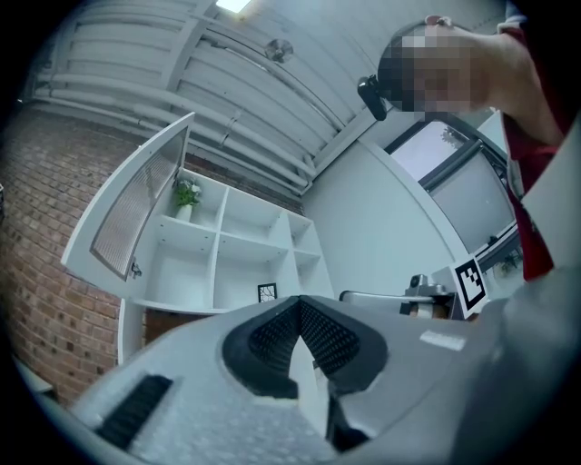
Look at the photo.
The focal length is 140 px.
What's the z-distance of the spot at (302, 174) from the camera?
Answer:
5.1 ft
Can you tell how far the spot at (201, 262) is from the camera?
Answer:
2.1 ft
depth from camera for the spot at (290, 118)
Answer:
4.1 ft
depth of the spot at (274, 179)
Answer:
4.7 ft
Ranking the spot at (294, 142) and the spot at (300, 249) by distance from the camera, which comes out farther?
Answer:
the spot at (294, 142)
